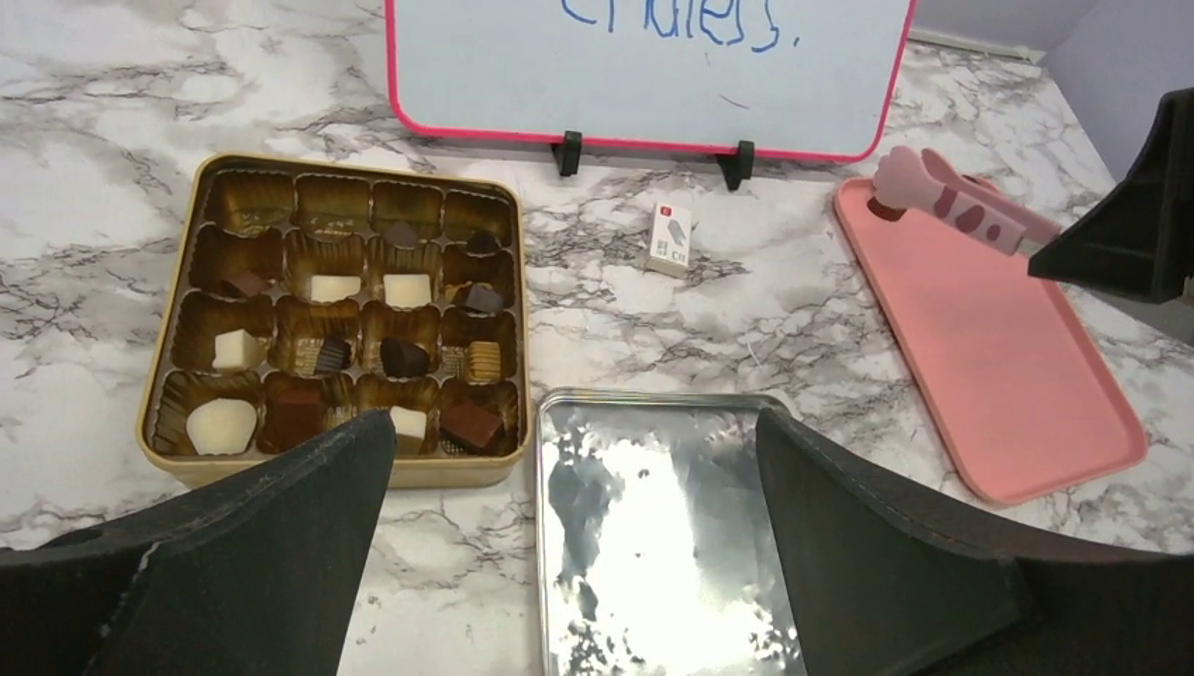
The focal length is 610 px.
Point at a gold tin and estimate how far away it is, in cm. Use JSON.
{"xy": [287, 217], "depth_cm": 36.4}
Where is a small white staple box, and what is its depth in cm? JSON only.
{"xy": [673, 218], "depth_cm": 47.3}
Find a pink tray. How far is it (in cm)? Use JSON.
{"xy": [1034, 418], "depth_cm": 51.5}
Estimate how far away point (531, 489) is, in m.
0.369
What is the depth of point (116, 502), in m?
0.305
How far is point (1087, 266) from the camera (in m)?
0.340
